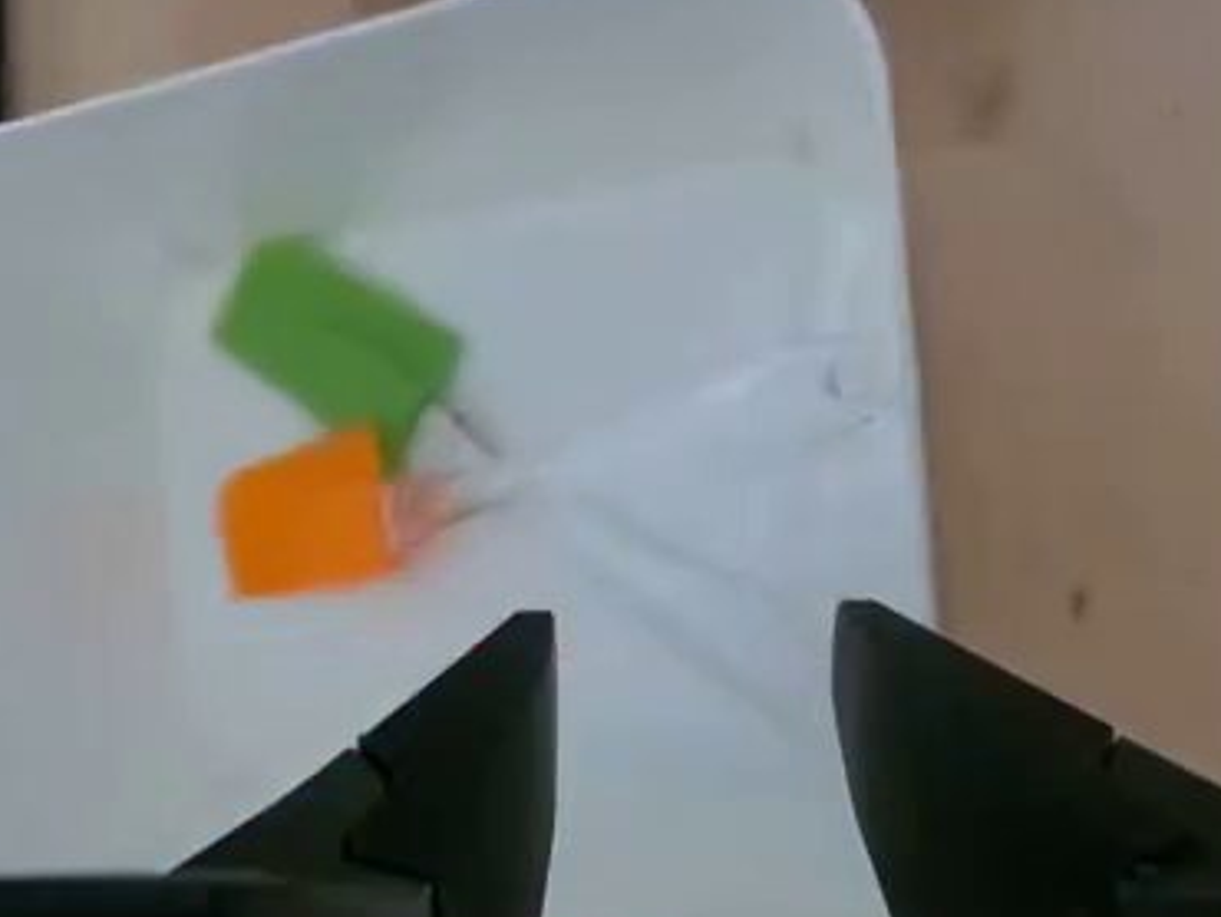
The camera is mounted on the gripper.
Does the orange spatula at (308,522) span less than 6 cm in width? yep
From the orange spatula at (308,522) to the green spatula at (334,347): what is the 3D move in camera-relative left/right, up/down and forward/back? 0.6 cm right, then 4.1 cm up, then 0.1 cm forward
